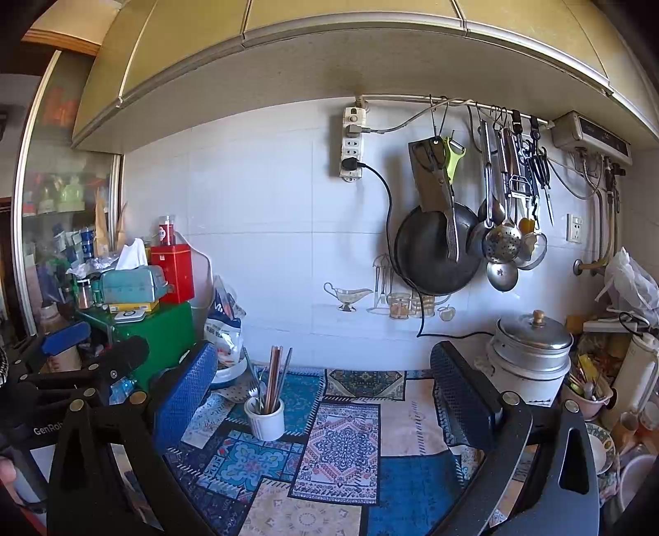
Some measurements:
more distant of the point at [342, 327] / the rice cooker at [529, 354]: the point at [342, 327]
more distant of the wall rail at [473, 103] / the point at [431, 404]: the point at [431, 404]
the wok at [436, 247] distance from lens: 54.2 centimetres
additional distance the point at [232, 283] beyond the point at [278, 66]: 36.0 centimetres
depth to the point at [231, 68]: 39.3 centimetres
